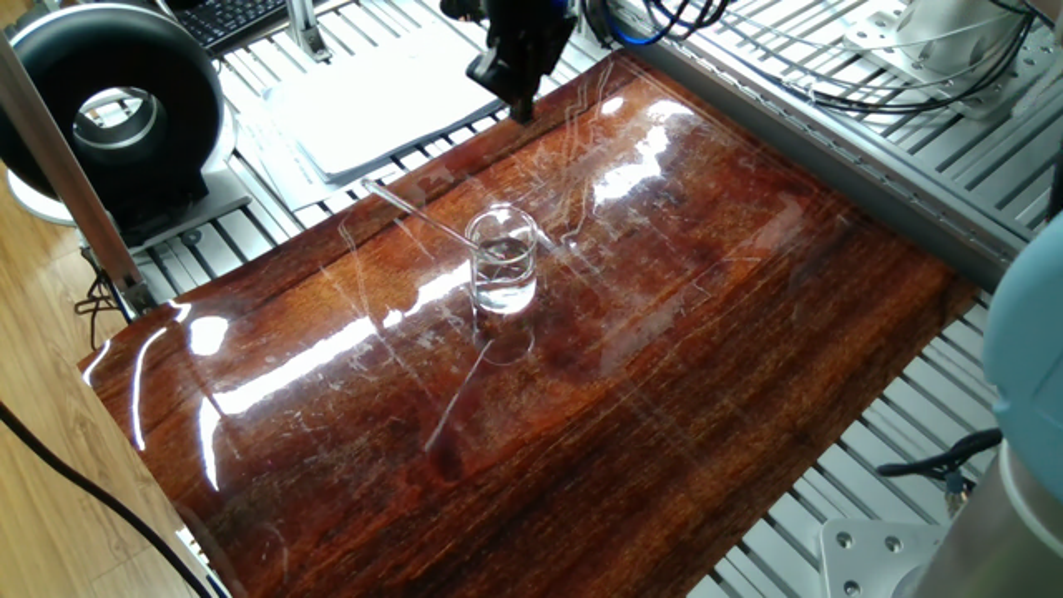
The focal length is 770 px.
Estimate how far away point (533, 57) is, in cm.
69.4
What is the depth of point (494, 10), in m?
0.63
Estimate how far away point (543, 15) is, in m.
0.62
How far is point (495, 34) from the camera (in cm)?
64.5
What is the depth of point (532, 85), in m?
0.72
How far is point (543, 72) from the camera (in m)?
0.72
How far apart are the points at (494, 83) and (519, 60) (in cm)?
3.3
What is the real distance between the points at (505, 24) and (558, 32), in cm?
9.1
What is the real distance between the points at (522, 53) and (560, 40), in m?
0.06
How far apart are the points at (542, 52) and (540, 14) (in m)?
0.07
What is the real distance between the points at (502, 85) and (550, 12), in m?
0.08
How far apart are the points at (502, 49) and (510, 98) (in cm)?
6.0
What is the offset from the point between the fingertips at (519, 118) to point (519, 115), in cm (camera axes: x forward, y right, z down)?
-1.6, 0.0, 0.1
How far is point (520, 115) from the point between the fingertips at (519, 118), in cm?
1.7
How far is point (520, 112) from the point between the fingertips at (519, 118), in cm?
2.0
